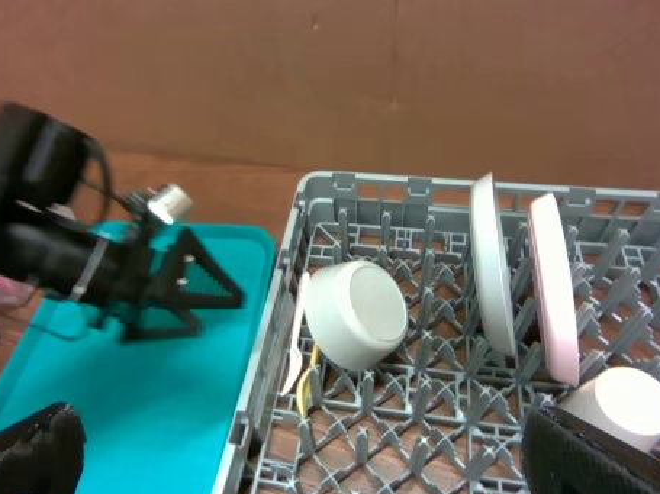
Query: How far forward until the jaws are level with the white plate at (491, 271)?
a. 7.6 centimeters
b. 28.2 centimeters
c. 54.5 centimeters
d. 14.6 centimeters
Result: b.
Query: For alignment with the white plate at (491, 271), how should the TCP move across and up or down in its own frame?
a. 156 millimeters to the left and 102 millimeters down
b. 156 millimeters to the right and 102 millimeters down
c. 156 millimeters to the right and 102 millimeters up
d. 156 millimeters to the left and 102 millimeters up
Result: b.
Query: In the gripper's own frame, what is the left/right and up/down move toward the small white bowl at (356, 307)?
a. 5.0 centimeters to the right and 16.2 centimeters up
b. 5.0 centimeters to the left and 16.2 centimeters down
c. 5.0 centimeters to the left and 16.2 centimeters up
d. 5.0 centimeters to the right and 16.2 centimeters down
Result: d.
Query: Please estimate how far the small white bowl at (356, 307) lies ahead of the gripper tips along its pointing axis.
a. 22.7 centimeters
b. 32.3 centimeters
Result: b.
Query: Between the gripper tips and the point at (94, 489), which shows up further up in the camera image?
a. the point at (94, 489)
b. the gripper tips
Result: b.
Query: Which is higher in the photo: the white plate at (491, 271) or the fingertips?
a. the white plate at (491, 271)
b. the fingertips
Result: a.
